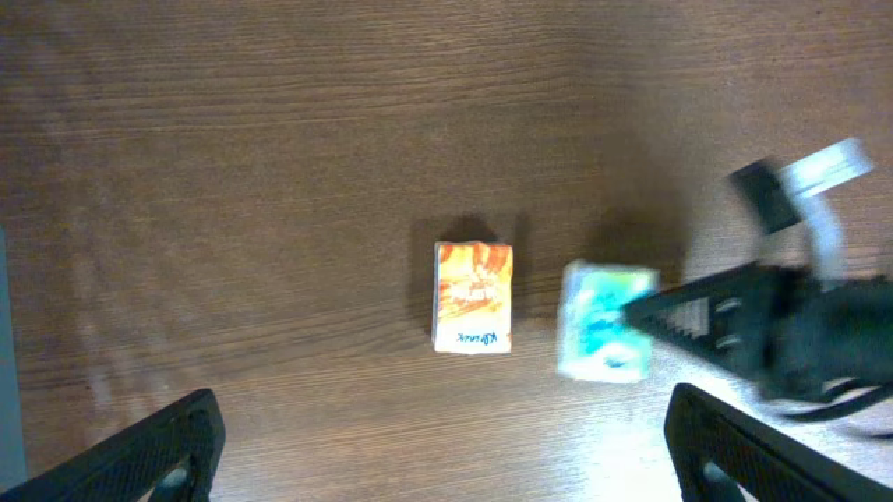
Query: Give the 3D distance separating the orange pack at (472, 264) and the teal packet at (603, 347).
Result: 10.7 centimeters.
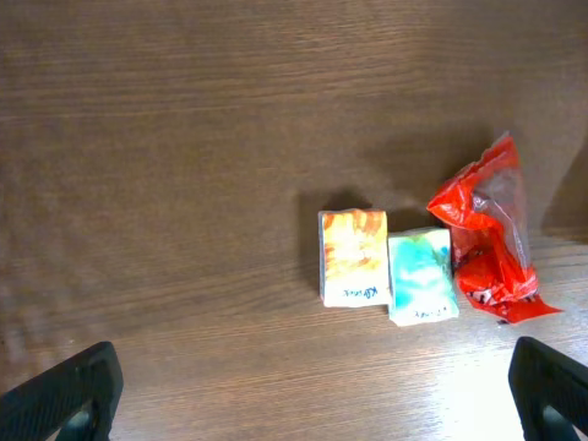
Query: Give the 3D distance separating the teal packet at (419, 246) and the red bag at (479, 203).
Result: 6.0 centimeters.
